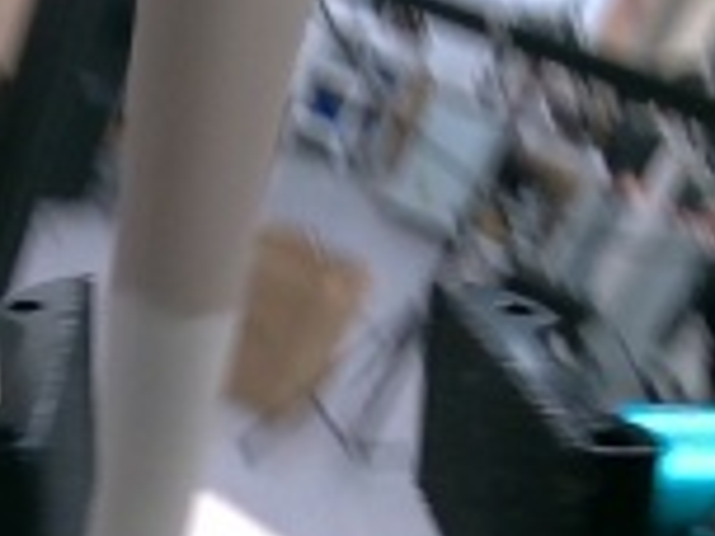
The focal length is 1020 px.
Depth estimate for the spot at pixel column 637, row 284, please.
Roughly 12.0 feet from the viewpoint.
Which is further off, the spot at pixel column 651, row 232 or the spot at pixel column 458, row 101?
The spot at pixel column 458, row 101, by depth.
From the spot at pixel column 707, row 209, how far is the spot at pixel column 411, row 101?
That's roughly 6.8 feet.
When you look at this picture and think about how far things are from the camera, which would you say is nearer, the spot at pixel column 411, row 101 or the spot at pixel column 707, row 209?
The spot at pixel column 707, row 209, by the look of it.
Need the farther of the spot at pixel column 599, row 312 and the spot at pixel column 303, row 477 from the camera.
The spot at pixel column 599, row 312 is more distant.
